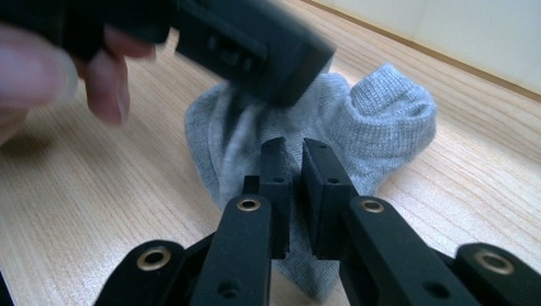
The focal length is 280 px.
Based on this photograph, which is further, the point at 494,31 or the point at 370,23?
the point at 370,23

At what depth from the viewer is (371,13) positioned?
0.166 meters

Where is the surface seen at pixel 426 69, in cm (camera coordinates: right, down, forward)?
(8.7, -4.6, 15.4)

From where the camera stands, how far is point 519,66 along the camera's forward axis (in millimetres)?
131

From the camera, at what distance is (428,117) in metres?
0.083

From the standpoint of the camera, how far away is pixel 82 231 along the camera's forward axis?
0.369 ft

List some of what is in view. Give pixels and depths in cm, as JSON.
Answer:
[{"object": "grey sock", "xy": [357, 121], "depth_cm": 9.0}]

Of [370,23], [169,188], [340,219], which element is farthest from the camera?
[370,23]

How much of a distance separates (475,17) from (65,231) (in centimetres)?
20.5

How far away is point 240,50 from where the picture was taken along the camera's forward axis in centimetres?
7.4

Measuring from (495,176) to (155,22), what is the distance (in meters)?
0.138

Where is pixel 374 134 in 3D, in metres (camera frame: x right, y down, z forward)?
(0.033, -0.006, 0.088)

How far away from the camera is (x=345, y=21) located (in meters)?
0.184

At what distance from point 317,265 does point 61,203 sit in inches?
4.40

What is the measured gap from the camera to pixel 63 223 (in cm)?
11.5

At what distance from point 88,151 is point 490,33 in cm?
20.1

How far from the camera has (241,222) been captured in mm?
62

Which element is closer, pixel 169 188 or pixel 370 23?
pixel 169 188
